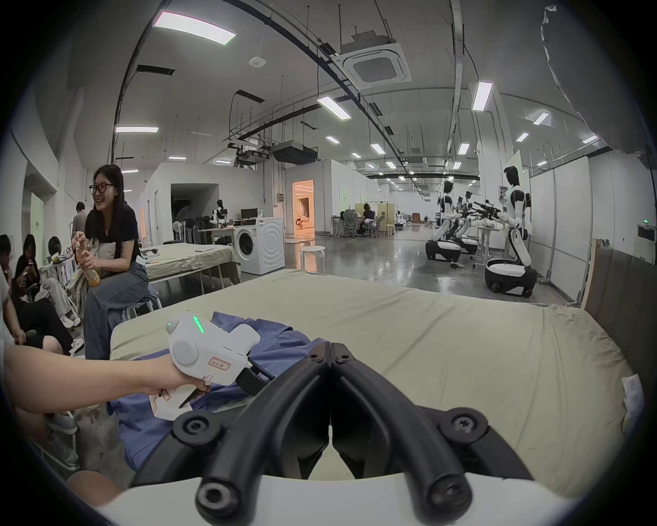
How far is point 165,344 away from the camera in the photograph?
0.448 m

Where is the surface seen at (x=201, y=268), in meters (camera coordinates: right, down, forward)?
(-1.190, 0.050, 1.581)

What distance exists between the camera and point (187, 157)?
6579 mm

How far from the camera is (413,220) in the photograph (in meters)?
7.480

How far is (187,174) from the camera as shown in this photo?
519.0cm

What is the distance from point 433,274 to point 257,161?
7870 millimetres

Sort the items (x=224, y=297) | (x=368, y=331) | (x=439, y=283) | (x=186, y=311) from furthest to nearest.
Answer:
(x=439, y=283), (x=224, y=297), (x=186, y=311), (x=368, y=331)

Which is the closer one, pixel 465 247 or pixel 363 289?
pixel 363 289

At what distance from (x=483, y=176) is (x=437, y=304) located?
19.794ft

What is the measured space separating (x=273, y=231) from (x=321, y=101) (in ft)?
10.239

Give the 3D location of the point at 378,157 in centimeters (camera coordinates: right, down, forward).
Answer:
(233.0, -492.0, 804.9)

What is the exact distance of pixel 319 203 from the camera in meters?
7.816

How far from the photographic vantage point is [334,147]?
811.2 cm

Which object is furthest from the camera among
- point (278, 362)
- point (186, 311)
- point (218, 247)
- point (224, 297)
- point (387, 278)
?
point (387, 278)

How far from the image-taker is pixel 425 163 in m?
7.329

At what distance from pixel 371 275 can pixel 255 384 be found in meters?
2.751

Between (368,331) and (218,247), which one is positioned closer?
(368,331)

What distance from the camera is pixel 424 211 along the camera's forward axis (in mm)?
7474

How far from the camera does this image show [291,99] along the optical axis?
525.2 centimetres

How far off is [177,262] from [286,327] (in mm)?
1415

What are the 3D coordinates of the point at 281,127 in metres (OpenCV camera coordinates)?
(-2.059, -5.980, 7.069)

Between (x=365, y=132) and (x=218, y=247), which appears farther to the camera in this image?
(x=365, y=132)

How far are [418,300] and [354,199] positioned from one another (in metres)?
8.130
